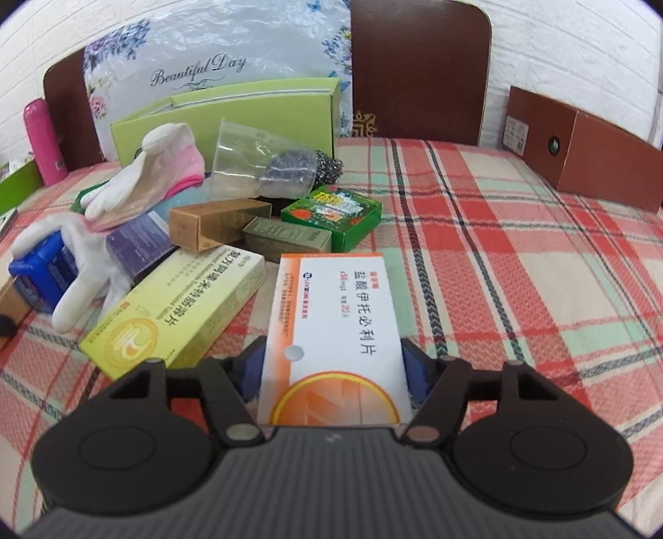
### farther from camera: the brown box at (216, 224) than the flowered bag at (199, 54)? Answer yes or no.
No

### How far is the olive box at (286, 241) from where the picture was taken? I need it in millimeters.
205 millimeters

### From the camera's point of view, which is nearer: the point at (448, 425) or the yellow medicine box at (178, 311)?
The point at (448, 425)

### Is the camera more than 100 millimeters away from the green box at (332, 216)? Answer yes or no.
Yes

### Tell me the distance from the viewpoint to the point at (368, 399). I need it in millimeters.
110 millimeters

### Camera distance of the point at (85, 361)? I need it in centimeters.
14.5 centimeters

